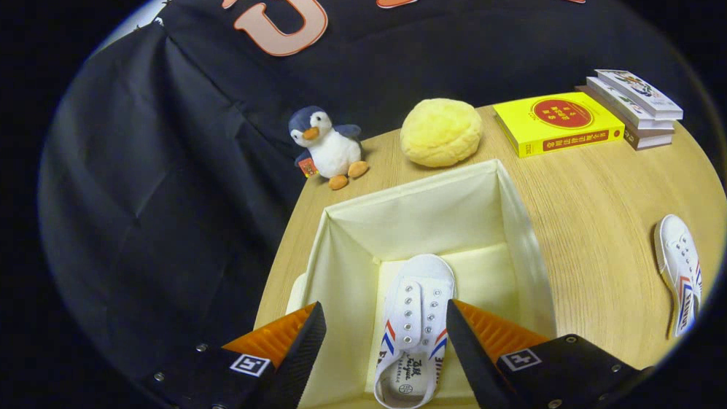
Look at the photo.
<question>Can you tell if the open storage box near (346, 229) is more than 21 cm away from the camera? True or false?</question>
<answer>True</answer>
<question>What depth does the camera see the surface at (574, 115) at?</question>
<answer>31.8 cm</answer>
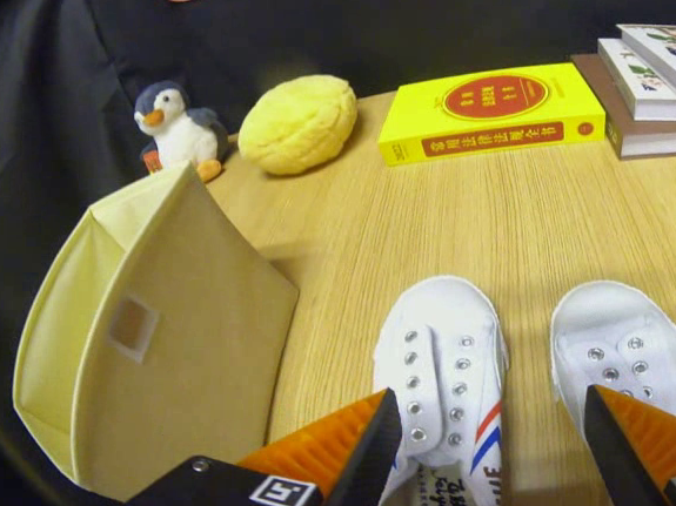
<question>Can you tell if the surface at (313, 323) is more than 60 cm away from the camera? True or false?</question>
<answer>False</answer>
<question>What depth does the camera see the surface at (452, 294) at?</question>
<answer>23.4 cm</answer>
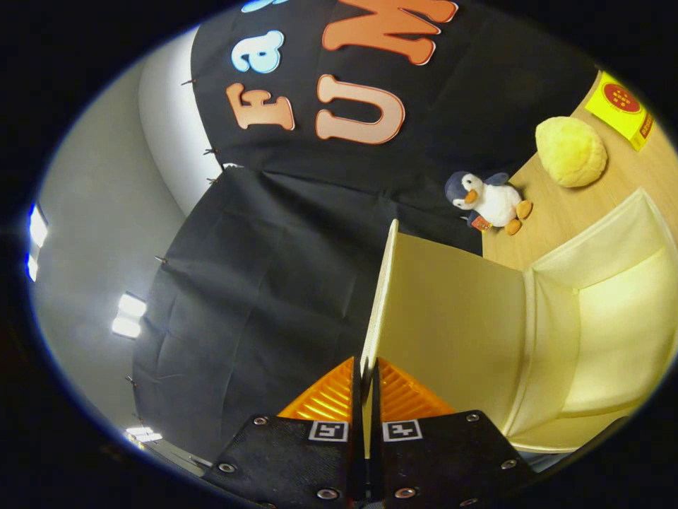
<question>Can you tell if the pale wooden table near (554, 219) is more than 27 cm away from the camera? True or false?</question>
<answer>True</answer>
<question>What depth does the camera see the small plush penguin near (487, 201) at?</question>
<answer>46.9 cm</answer>
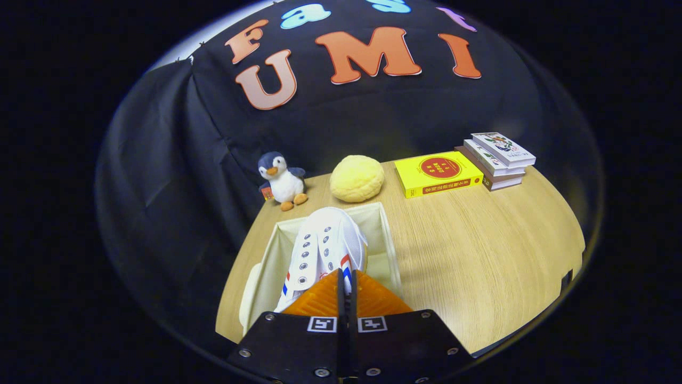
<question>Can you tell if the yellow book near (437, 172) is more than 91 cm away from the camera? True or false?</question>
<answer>False</answer>
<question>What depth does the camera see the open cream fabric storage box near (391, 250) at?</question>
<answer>18.7 cm</answer>
